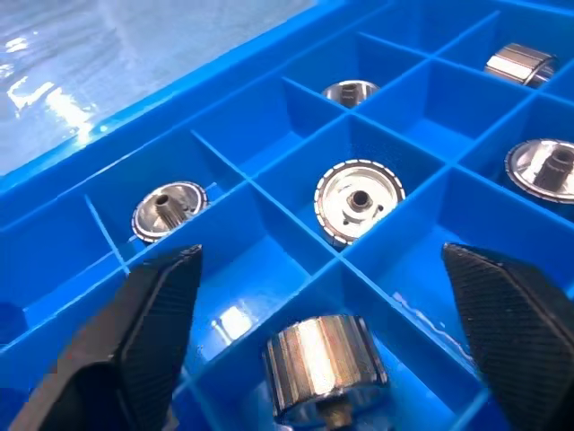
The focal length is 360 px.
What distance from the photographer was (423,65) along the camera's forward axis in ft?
0.59

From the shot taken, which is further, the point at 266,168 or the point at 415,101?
the point at 415,101

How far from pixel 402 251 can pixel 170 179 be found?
0.12m

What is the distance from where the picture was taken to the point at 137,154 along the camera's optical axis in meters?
0.16

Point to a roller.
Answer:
(325,365)

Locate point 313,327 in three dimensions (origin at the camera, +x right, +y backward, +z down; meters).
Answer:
(0.010, -0.110, 0.035)

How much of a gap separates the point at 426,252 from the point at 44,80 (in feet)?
1.30

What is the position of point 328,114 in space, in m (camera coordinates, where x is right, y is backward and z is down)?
(0.024, -0.182, -0.050)

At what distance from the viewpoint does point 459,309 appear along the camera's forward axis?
0.307 feet

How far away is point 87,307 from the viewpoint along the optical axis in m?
0.12

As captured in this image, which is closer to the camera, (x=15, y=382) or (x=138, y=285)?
(x=138, y=285)

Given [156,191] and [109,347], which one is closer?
[109,347]

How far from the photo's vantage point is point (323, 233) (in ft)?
0.52

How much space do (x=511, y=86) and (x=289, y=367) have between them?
0.514 feet

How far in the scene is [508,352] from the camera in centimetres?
7.3

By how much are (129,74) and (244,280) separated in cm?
28.0

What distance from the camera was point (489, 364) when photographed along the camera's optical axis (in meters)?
0.08

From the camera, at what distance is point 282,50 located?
7.24 inches
